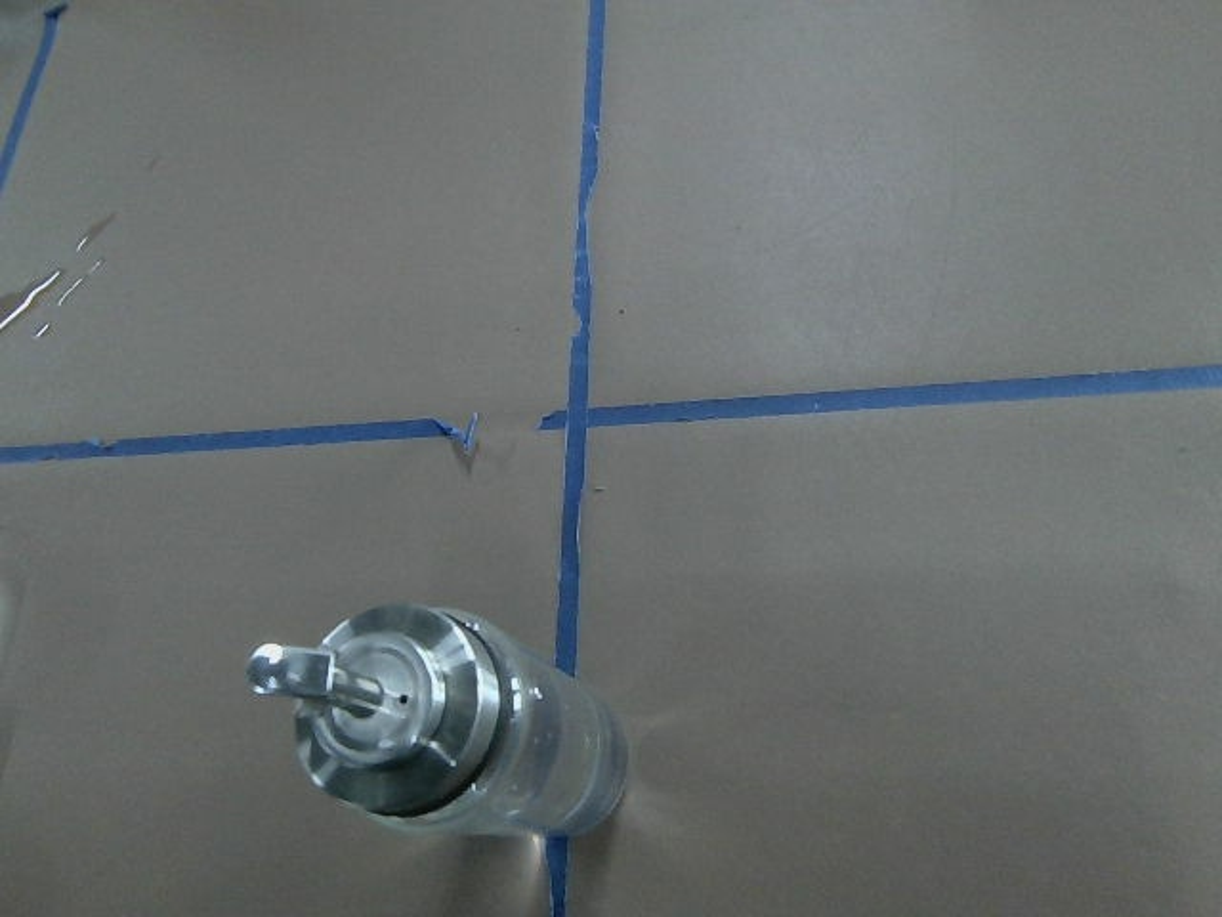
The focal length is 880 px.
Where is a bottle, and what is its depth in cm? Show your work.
Location: (457, 747)
Endpoints: (428, 829), (447, 610)
Size in pixels = √((447 - 428)² + (829 - 610)²) = 220 px
True size ≈ 5.6 cm
Depth = focal length × true size / size in pixels = 880 × 5.6 / 220 = 22.4 cm
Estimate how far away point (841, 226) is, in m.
0.441
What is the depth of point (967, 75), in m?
0.461
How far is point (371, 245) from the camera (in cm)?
49.4
